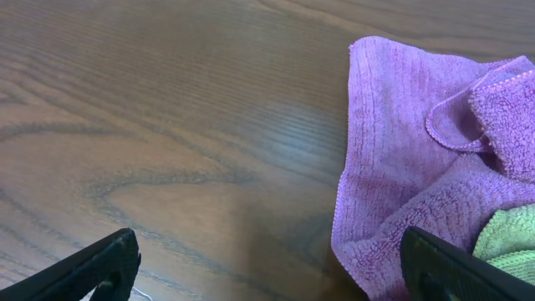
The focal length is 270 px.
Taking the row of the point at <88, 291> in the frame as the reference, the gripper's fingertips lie above it.
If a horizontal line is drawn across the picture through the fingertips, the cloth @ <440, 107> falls above it.
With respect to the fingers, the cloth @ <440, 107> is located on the right.
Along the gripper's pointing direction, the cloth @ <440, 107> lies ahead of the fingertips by 142 mm.
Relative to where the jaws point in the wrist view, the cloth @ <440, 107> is 12 mm up.
